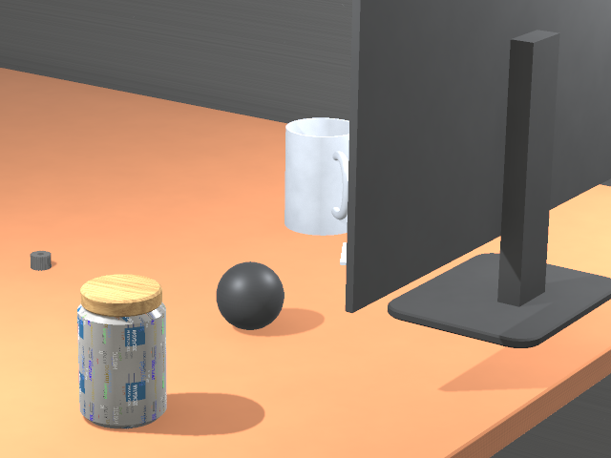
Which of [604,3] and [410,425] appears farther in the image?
[604,3]

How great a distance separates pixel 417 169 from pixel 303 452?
0.979 ft

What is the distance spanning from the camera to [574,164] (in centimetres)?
200.2

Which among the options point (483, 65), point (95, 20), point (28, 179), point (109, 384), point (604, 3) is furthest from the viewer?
point (95, 20)

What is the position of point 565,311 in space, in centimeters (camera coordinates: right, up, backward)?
(25.9, -8.2, -188.5)

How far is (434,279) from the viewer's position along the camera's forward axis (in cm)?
197.1

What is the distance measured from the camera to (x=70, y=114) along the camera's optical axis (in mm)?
2625

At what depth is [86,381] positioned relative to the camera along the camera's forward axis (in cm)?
161.9

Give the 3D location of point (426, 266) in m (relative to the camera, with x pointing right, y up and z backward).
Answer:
(0.113, -0.035, -1.773)

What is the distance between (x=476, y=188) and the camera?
1828mm

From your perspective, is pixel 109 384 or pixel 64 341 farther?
pixel 64 341

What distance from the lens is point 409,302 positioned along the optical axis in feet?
6.240

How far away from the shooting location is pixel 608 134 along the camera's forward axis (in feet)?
6.761

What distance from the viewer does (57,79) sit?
2.814m

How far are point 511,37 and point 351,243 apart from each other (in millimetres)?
305

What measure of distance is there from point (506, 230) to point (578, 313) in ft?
0.359

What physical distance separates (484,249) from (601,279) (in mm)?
164
